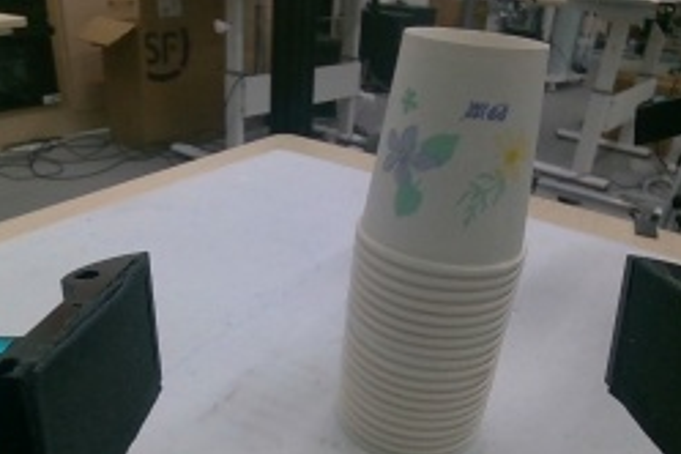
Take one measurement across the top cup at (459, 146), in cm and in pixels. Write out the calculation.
True size ~ 5.4 cm
Opposite edges: (385, 136), (531, 156)
Size in pixels = sqrt((531 - 385)**2 + (156 - 136)**2) = 147 px
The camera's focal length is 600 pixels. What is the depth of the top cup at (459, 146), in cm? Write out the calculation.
Depth = focal length * true size / size in pixels = 600 * 5.4 / 147 = 22.0 cm
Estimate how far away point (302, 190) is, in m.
0.56
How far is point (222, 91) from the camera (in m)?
2.65
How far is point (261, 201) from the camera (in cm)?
53.2
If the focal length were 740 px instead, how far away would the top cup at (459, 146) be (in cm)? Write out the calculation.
Depth = focal length * true size / size in pixels = 740 * 5.4 / 147 = 27.2 cm
